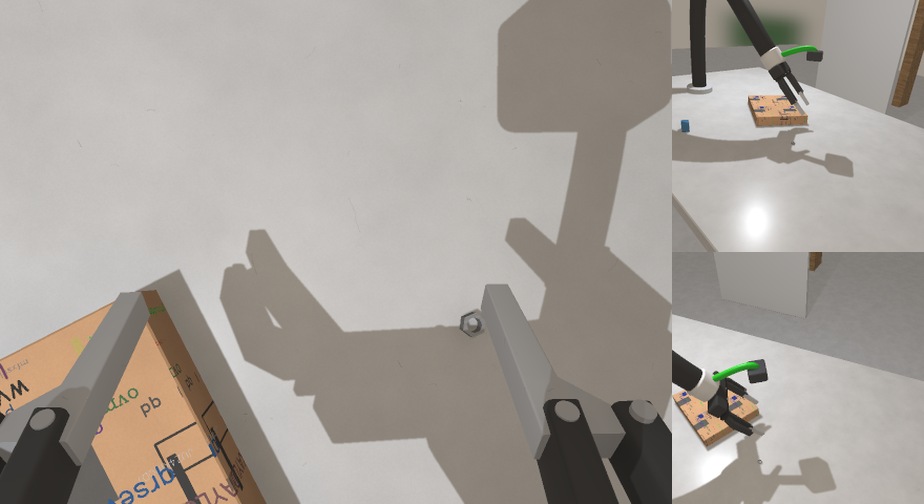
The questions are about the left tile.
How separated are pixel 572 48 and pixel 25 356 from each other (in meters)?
0.268

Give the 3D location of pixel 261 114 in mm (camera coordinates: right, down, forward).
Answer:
(-33, -62, 209)

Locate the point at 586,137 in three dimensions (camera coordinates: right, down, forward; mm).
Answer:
(118, -54, 218)

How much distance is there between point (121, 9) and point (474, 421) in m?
0.243

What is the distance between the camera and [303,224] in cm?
20.7

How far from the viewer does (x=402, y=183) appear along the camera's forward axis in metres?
0.211

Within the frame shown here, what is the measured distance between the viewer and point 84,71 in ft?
0.671

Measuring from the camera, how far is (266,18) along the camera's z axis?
0.211 m

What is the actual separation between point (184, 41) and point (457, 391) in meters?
0.200

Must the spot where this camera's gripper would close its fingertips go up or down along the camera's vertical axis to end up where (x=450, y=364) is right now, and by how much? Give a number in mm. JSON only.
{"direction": "down", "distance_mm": 37}

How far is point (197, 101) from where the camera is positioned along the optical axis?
207 mm

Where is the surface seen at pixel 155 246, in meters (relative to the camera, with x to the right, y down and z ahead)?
(-0.079, -0.003, 0.202)

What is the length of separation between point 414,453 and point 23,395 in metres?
0.157

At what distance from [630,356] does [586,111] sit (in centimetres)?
11.7

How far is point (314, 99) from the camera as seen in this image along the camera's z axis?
21.1cm

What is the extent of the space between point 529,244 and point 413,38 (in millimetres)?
110

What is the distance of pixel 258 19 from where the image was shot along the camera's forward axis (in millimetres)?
211

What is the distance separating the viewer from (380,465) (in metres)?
0.203

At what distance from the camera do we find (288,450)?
201mm

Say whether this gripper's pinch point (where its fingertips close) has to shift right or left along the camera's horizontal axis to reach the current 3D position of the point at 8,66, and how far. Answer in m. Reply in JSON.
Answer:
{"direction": "left", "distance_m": 0.137}

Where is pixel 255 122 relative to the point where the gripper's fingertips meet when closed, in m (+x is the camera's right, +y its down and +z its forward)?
(-0.030, -0.072, 0.077)

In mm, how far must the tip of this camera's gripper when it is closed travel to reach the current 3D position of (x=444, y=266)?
97
